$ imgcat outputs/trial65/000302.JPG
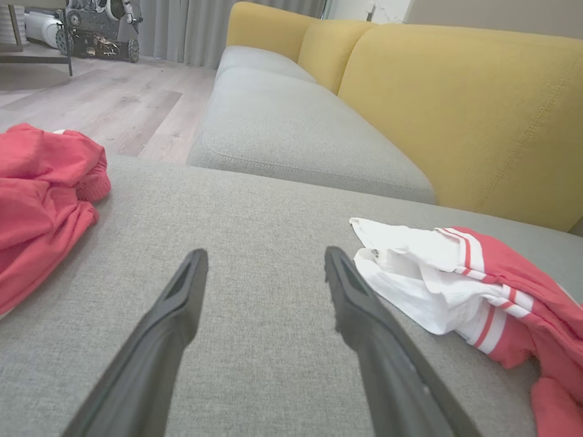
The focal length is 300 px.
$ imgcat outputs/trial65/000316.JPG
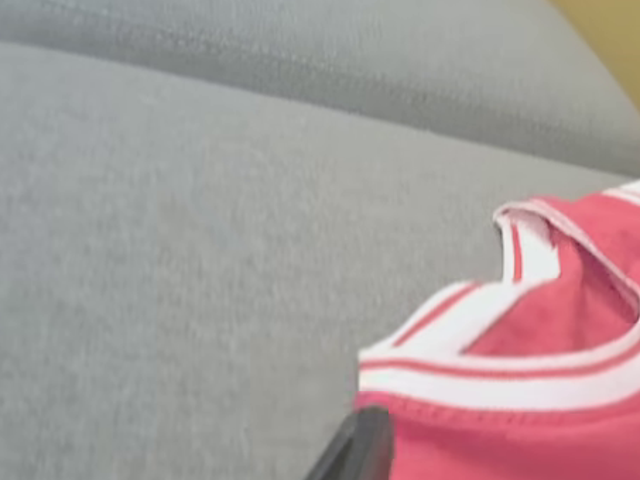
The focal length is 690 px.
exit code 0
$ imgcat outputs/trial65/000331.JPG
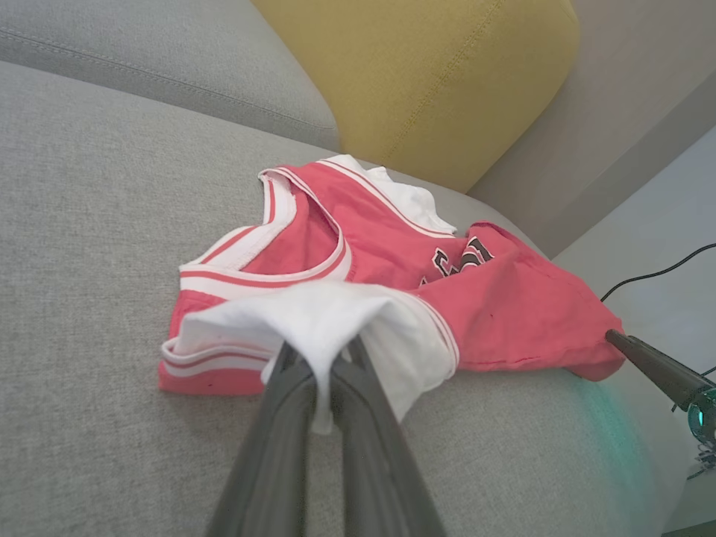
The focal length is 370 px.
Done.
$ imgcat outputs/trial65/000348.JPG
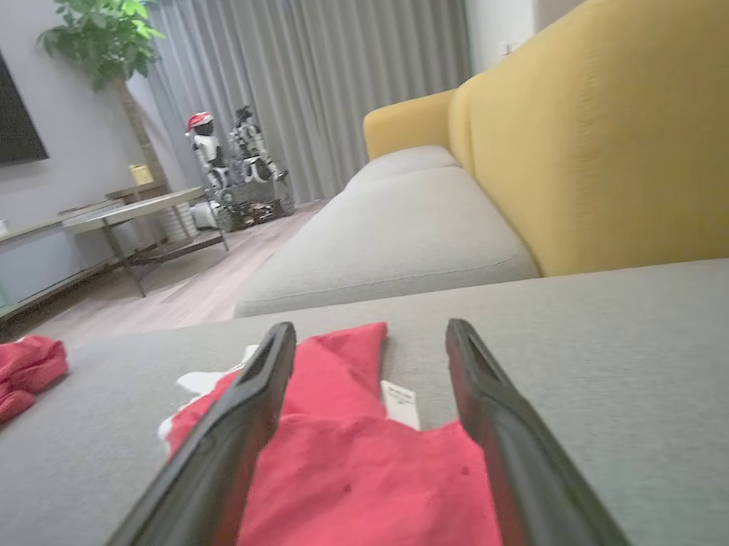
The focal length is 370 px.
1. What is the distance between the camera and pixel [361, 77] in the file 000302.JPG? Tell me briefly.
Pixel [361, 77] in the file 000302.JPG sits 132.0 centimetres from the camera.
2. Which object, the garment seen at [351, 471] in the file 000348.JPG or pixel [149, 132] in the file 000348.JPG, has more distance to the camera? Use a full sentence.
Of the pair the garment seen at [351, 471] in the file 000348.JPG and pixel [149, 132] in the file 000348.JPG, the one farther out is pixel [149, 132] in the file 000348.JPG.
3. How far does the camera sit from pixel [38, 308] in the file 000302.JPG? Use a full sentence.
The distance from the camera to pixel [38, 308] in the file 000302.JPG comes out to 17.6 centimetres.
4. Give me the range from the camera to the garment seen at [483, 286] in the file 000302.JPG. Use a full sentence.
The picture puts the garment seen at [483, 286] in the file 000302.JPG at a depth of 23.1 centimetres.
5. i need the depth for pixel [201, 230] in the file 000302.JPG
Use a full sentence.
Pixel [201, 230] in the file 000302.JPG is at a depth of 28.2 centimetres.
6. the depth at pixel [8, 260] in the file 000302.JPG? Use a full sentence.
Relative to the camera, pixel [8, 260] in the file 000302.JPG sits at a depth of 16.4 centimetres.
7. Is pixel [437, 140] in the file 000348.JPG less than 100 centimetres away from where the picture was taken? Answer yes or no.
No.
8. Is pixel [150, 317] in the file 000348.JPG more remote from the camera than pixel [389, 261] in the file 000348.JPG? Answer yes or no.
Yes.
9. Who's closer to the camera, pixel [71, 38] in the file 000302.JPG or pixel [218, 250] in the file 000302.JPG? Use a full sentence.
Of pixel [218, 250] in the file 000302.JPG and pixel [71, 38] in the file 000302.JPG, the one nearer the lens is pixel [218, 250] in the file 000302.JPG.
